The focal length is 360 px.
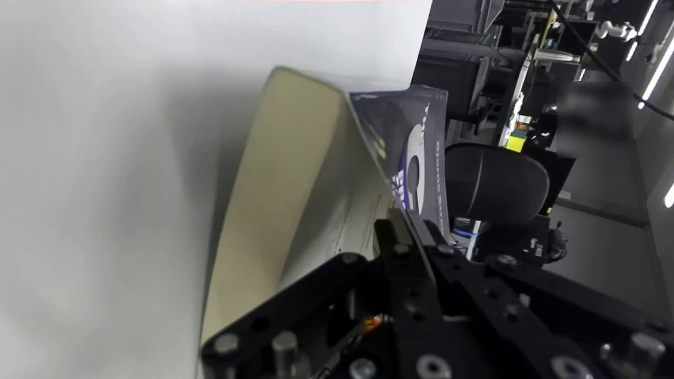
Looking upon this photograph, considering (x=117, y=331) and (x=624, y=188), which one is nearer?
(x=117, y=331)

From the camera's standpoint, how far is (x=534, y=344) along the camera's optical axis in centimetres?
7.7

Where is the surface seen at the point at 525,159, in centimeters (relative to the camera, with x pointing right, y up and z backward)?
(95.1, 14.4, -177.0)

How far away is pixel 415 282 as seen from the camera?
10.1 centimetres

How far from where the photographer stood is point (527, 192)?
1.830 metres

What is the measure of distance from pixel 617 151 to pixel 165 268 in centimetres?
689.9

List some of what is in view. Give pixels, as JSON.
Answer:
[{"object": "cream page block", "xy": [276, 179]}]

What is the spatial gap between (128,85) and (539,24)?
579.3 centimetres

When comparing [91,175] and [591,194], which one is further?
[591,194]

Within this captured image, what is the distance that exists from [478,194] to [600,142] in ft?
16.821

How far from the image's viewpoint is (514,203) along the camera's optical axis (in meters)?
1.868

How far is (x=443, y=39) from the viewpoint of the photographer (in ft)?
8.160

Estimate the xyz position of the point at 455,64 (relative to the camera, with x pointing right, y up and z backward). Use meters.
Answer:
(0.833, 0.840, -2.429)

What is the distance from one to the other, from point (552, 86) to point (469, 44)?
57.8 cm

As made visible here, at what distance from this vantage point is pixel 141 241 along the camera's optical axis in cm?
10.5

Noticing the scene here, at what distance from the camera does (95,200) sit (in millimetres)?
89

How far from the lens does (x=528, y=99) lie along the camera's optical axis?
225.0cm
